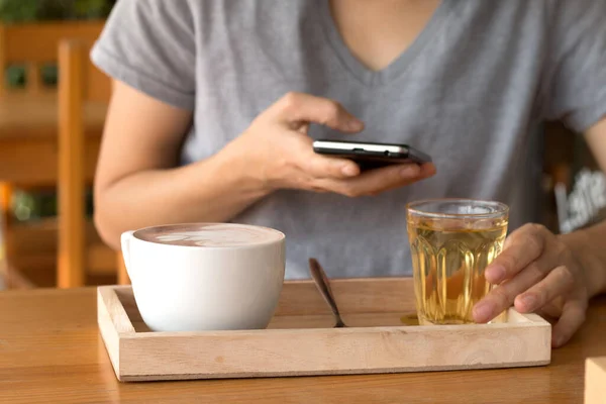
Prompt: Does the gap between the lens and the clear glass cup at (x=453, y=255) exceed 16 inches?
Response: yes

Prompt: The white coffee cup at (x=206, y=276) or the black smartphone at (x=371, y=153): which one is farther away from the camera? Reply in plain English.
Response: That's the black smartphone.

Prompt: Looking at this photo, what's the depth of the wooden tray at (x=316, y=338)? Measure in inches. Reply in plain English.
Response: Depth: 36.0 inches.

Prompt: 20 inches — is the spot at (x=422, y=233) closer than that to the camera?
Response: no

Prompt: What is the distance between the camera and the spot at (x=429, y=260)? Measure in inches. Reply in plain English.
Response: The camera is 40.2 inches from the spot at (x=429, y=260).

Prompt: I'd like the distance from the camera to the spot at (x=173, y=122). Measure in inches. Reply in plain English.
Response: I'd estimate 54.2 inches.

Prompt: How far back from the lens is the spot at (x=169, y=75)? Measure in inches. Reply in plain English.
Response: It's roughly 53.0 inches from the lens.

